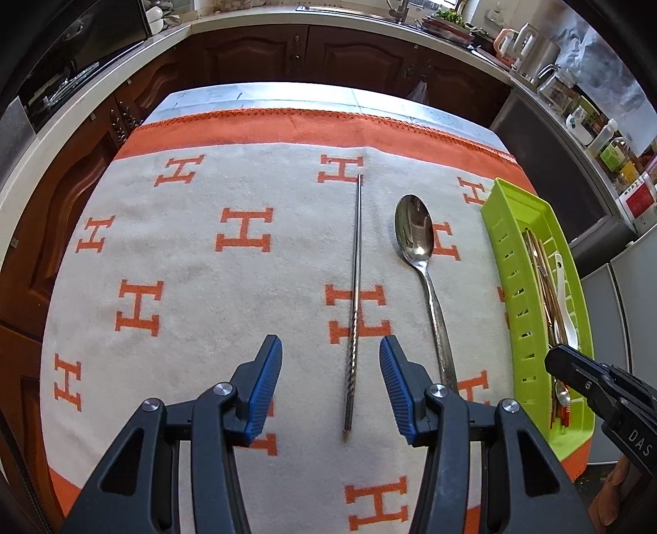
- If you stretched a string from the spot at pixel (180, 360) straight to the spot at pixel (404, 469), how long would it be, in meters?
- ~0.176 meters
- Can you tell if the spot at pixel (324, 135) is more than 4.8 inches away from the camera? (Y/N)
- Y
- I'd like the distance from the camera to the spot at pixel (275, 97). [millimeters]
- ~302 millimeters
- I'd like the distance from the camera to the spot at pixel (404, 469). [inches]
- ~5.4 inches
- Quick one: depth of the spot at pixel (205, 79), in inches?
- ~21.2 inches
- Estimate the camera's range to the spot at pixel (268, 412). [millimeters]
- ~145 millimeters
